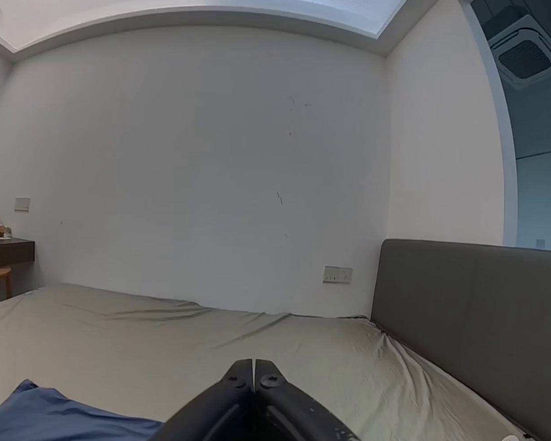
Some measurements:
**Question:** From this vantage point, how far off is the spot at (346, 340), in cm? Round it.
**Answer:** Approximately 107 cm.

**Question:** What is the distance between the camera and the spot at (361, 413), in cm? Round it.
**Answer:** Approximately 52 cm.

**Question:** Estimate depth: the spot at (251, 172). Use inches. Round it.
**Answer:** Approximately 56 in.

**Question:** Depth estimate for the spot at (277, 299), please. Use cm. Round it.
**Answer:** Approximately 139 cm.

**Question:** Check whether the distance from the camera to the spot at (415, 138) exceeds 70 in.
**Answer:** No.

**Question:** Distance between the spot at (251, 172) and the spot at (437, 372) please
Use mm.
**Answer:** Approximately 1325 mm.

